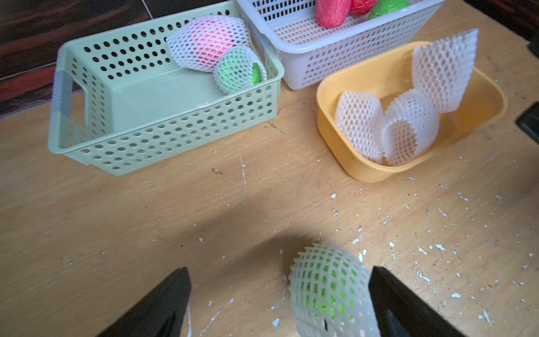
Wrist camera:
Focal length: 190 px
Given the white basket seen at (315, 50) and the yellow tub seen at (380, 76), the object more distant from the gripper's fingertips is the yellow tub.
Relative to the gripper, the green basket seen at (158, 109) is on the left.
The green basket seen at (158, 109) is the target; the vertical direction the white basket seen at (315, 50) needs to travel in the image is down.
